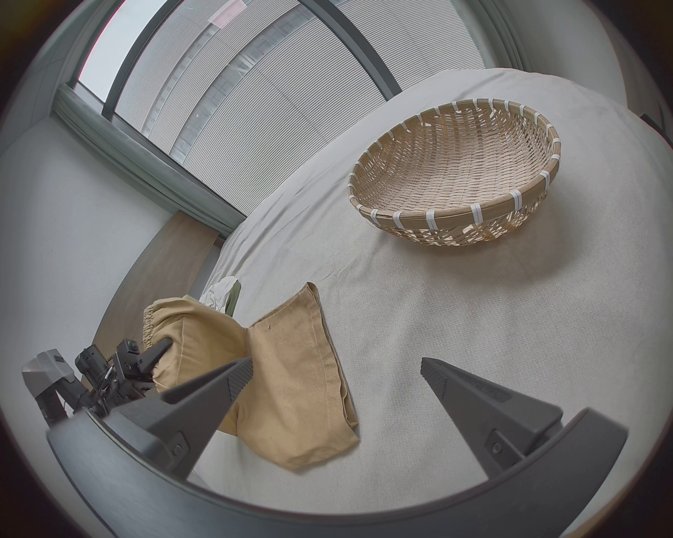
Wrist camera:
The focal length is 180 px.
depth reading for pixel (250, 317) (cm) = 43
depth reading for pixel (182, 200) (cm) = 103
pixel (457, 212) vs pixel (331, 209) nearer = pixel (457, 212)
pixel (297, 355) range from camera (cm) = 26
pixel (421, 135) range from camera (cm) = 26
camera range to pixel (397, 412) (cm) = 14
